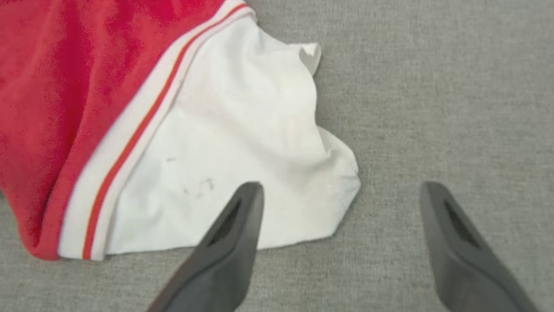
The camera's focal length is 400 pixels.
Q1. What's the length of the vector from pixel (320,122) to pixel (196,43)?
[1] 76 millimeters
[2] 138 millimeters
A1. [1] 76 millimeters

Q2. how far is it pixel (203,8) to pixel (502,118)
[1] 170 millimeters
[2] 103 millimeters
[3] 281 millimeters
A2. [1] 170 millimeters

Q3. Tell me which of pixel (203,8) and pixel (502,118) is more distant from the lens.
[1] pixel (502,118)
[2] pixel (203,8)
A3. [2] pixel (203,8)

Q4. Please compute the straight-line distance between pixel (209,202) and pixel (377,153).
[1] 82 millimeters
[2] 165 millimeters
A4. [1] 82 millimeters

Q5. Please tell me the depth of pixel (224,110) as seen from the camera.
[1] 358 millimeters
[2] 190 millimeters
A5. [2] 190 millimeters

Q6. So how far away from us is pixel (377,153) in this picture?
[1] 97 millimeters
[2] 186 millimeters
A6. [2] 186 millimeters

Q7. How far does pixel (209,202) lie from the point of view of this shot?
[1] 86 millimeters
[2] 180 millimeters
[3] 124 millimeters
A7. [2] 180 millimeters

Q8. For this image, determine the depth of pixel (320,122).
[1] 97 millimeters
[2] 197 millimeters
A8. [2] 197 millimeters

